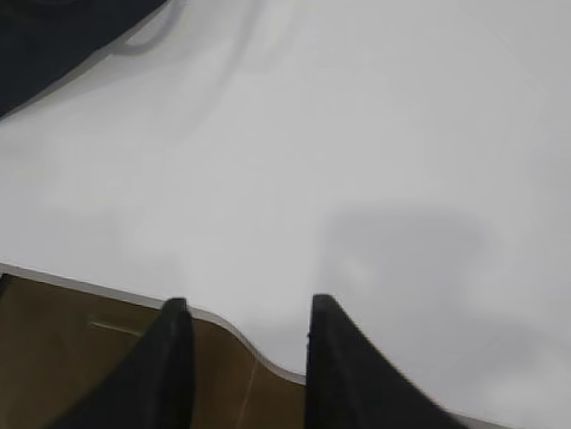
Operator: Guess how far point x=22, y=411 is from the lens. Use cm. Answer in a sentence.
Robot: From where the picture was taken, point x=22, y=411 is about 133.0 centimeters away.
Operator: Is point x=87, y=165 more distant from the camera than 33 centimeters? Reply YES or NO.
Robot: YES.
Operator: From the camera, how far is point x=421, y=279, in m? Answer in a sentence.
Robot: In camera coordinates, point x=421, y=279 has a depth of 0.376 meters.
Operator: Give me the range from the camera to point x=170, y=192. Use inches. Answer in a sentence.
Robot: The distance between the lens and point x=170, y=192 is 16.4 inches.
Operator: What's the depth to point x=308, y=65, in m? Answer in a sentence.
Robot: Seen from the camera, point x=308, y=65 lies at a depth of 0.487 meters.
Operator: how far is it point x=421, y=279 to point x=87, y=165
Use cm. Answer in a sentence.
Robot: Going straight from point x=421, y=279 to point x=87, y=165 covers 25.2 centimeters.
